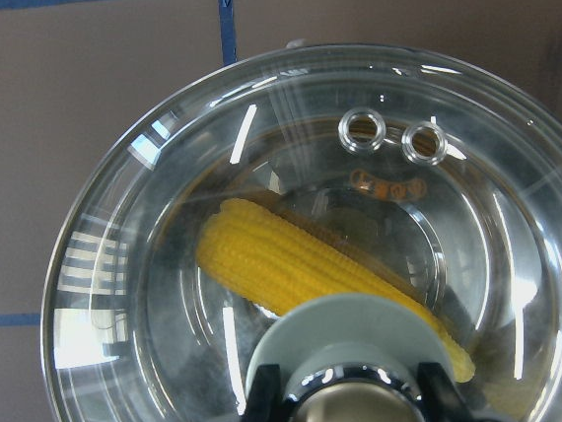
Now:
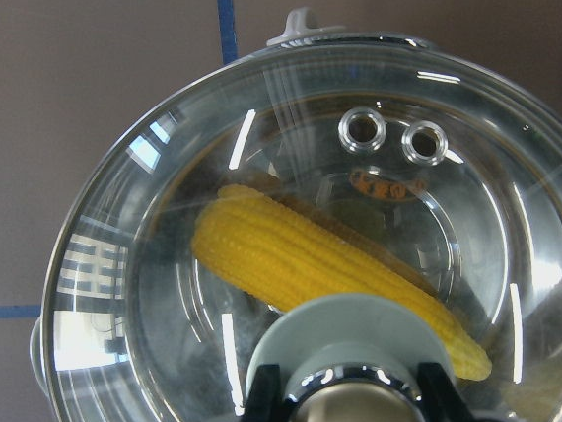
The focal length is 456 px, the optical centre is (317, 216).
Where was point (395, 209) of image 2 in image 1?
[386, 218]
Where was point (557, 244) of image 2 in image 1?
[529, 252]
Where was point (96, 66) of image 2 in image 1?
[106, 88]
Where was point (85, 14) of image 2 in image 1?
[97, 39]
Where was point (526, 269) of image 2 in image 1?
[503, 277]
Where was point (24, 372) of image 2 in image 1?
[28, 378]
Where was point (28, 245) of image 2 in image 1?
[36, 255]
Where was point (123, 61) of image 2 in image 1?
[132, 83]
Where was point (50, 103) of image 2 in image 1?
[62, 121]
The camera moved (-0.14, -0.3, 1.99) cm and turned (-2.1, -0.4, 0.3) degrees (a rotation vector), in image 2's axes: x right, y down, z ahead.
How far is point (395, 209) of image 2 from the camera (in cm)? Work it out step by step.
In image 1: (386, 218)
Lens distortion: small
Corrected for the turn = (386, 218) rotated by (2.1, 0.4, -0.3) degrees = (389, 201)
Parallax in y = 201 − 209 = -8 px, too small to triangulate
Estimated depth ≈ 26.2 cm
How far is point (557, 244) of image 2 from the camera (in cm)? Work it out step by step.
In image 1: (529, 252)
Lens distortion: small
Corrected for the turn = (529, 252) rotated by (2.1, 0.4, -0.3) degrees = (533, 234)
Parallax in x = 533 − 557 = -24 px
Pixels from centre = 533 − 317 = 216 px
Depth = (focal length × move right − pixels from centre × move ahead) ÷ parallax = (456 × (-0.14) − 216 × 1.99) ÷ (-24) = (-63.84 − 429.84) ÷ (-24) = -493.68 ÷ (-24) = 20.6 cm
